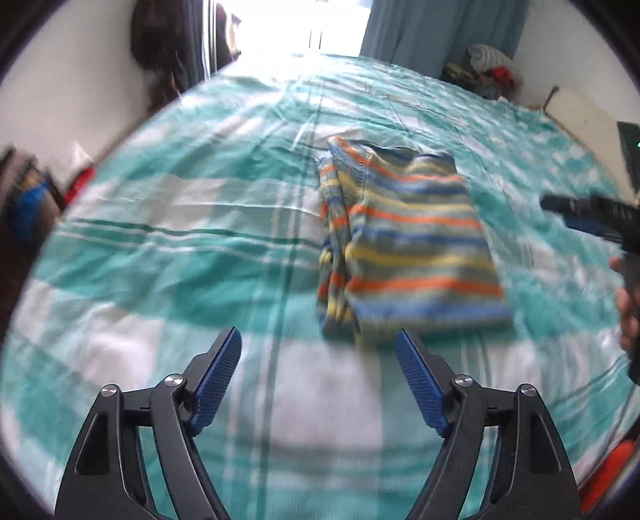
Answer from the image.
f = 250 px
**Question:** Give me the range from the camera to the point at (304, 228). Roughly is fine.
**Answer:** 9in

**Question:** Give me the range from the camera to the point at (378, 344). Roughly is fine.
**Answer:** 7in

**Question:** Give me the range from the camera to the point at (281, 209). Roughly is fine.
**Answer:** 10in

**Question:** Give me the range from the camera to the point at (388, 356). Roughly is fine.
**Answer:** 7in

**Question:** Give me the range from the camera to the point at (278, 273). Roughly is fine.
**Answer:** 8in

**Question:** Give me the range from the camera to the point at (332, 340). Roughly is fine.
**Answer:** 7in

